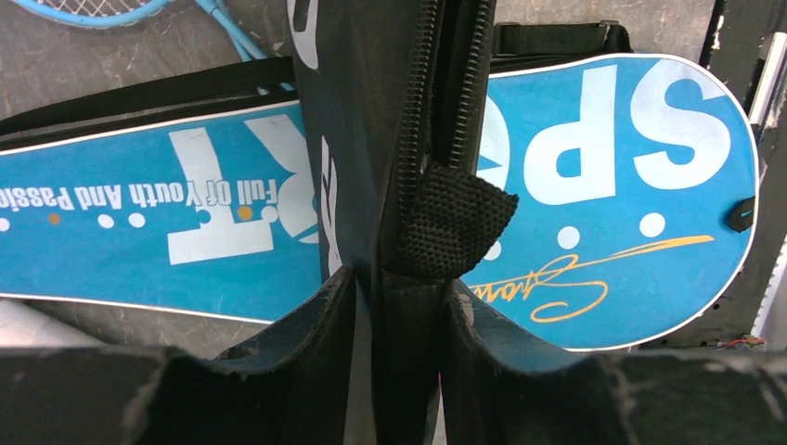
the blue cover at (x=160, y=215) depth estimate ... 31.0 cm
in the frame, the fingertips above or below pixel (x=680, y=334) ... Above
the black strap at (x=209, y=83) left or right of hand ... Left
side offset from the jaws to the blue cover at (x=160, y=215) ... 18.4 cm to the left
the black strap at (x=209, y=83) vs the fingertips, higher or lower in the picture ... Higher
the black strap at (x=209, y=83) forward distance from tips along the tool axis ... 18.8 cm
